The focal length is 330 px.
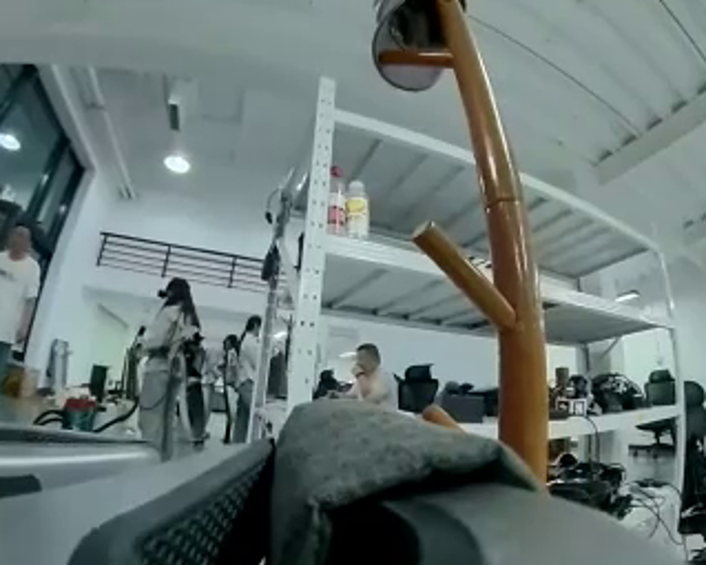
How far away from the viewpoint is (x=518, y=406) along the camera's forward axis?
0.679ft

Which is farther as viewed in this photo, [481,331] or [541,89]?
[541,89]

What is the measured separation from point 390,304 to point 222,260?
5.43m

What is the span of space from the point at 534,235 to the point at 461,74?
1496 millimetres

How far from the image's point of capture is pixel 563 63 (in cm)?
169.4

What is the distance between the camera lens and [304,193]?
1309mm

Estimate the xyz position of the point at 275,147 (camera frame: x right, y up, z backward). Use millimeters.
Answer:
(-1163, 2133, -4903)

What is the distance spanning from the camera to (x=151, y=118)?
422.5 centimetres

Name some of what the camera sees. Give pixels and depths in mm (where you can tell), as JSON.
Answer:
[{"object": "pole", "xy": [510, 282], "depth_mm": 228}, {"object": "fabric", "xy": [377, 448]}]

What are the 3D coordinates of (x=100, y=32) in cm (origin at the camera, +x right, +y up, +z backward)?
(-126.6, 135.0, -118.3)

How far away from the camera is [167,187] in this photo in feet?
19.06

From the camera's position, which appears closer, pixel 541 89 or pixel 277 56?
pixel 277 56

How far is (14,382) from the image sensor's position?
3191mm

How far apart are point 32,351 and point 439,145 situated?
608.3 centimetres

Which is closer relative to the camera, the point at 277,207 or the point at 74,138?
the point at 277,207

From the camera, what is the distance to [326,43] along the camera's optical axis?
1.65m

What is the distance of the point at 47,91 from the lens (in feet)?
10.18

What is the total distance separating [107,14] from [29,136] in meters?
3.82
